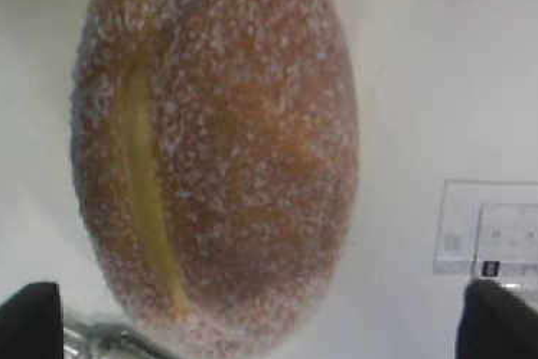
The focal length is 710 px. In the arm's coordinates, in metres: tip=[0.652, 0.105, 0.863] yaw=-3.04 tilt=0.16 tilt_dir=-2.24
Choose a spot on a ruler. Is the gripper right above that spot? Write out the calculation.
Ruler: at (505, 232)
Spot straight below the gripper: (249, 282)
Error right in the picture ~ 0.082 m
Error up in the picture ~ -0.014 m (measured in the arm's xy plane; from this camera angle, the point appears above the landing spot)
Picture right, in the arm's axes = (cos(yaw), sin(yaw)) = (cos(-3.04), sin(-3.04)) = (-0.995, -0.101)
Picture up, in the arm's axes = (-sin(yaw), cos(yaw)) = (0.101, -0.995)
Move = error right * picture right + error up * picture up = 0.082 * (-0.995, -0.101) + (-0.014) * (0.101, -0.995) = (-0.083, 0.006) m
Goal = tip + move = (0.652, 0.105) + (-0.083, 0.006) = (0.569, 0.111) m
Length of the move = sqrt((-0.083)**2 + 0.006**2) = 0.083 m
Lined up (within 0.02 m)? 0.083 >= 0.02, so no
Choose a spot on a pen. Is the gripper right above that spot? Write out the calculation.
Pen: at (111, 355)
Spot straight below the gripper: (249, 282)
Error right in the picture ~ -0.033 m
Error up in the picture ~ -0.045 m
Picture right, in the arm's axes = (cos(yaw), sin(yaw)) = (cos(-3.04), sin(-3.04)) = (-0.995, -0.101)
Picture up, in the arm's axes = (-sin(yaw), cos(yaw)) = (0.101, -0.995)
Move = error right * picture right + error up * picture up = -0.033 * (-0.995, -0.101) + (-0.045) * (0.101, -0.995) = (0.028, 0.048) m
Goal = tip + move = (0.652, 0.105) + (0.028, 0.048) = (0.680, 0.153) m
Length of the move = sqrt(0.028**2 + 0.048**2) = 0.056 m
Lined up (within 0.02 m)? 0.056 >= 0.02, so no
